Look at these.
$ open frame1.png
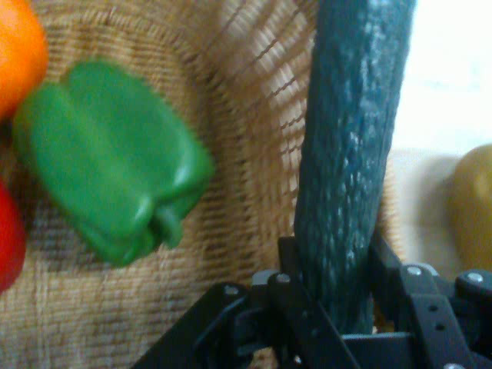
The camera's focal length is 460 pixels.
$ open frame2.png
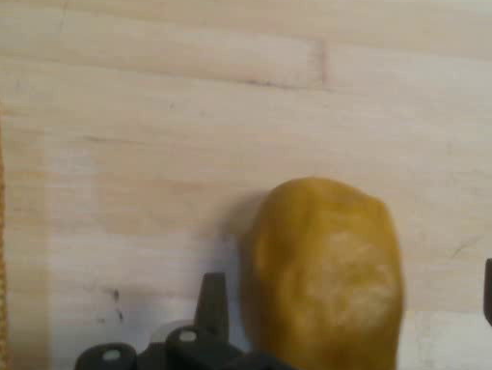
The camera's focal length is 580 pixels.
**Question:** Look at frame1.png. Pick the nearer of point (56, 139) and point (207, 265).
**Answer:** point (56, 139)

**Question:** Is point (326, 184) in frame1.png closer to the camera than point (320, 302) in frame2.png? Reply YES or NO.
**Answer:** YES

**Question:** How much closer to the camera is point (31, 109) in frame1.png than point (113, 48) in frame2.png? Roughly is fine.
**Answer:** 70 millimeters

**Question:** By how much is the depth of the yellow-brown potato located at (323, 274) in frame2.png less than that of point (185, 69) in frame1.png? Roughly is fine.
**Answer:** 73 millimeters

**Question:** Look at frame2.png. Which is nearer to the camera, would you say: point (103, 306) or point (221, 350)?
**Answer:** point (221, 350)

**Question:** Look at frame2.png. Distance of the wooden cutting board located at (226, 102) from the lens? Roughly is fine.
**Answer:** approximately 258 millimeters

